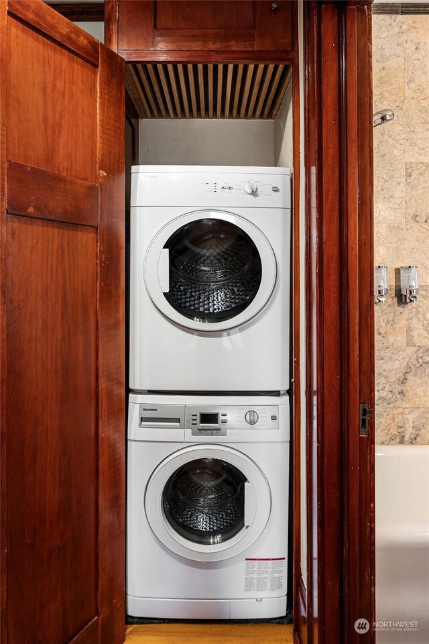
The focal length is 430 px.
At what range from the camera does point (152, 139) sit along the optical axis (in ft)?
7.68

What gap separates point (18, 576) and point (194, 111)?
2139mm

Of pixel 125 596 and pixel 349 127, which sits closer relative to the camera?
pixel 349 127

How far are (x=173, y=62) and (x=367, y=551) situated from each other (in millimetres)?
1772

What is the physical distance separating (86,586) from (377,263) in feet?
6.14

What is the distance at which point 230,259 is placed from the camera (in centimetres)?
170

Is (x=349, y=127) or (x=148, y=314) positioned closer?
(x=349, y=127)

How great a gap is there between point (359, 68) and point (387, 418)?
1634 millimetres

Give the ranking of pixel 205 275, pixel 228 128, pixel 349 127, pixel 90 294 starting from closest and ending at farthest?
pixel 349 127 → pixel 90 294 → pixel 205 275 → pixel 228 128

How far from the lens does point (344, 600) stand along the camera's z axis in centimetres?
123

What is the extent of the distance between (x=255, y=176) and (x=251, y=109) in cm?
74

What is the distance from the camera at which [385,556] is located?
1.56 metres

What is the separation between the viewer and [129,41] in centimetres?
160

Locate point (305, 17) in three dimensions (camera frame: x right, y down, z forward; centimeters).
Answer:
(30, -100, 141)

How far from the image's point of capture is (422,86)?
2.14 meters

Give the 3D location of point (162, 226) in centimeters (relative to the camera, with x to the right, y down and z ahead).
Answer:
(-20, -37, 165)

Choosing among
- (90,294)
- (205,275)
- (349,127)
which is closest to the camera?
(349,127)

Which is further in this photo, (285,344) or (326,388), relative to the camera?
(285,344)

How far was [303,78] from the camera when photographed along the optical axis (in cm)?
147

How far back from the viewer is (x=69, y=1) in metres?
1.98

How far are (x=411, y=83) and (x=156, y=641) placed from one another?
2.73 m

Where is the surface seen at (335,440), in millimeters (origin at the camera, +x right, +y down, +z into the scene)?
(354, 346, 1250)

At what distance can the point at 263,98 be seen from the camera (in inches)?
80.7
